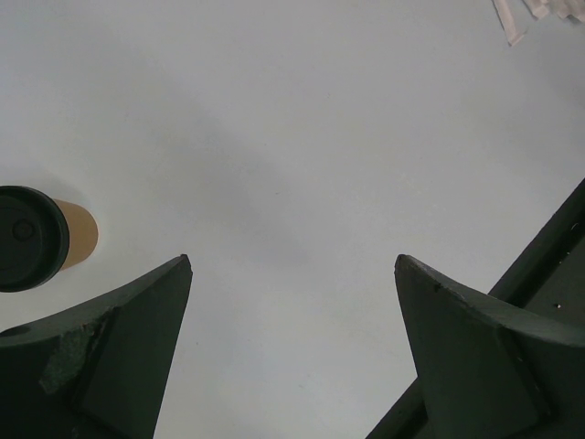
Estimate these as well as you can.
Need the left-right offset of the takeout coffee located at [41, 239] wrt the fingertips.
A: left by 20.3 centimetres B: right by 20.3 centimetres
A
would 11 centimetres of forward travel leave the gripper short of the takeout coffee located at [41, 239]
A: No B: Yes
A
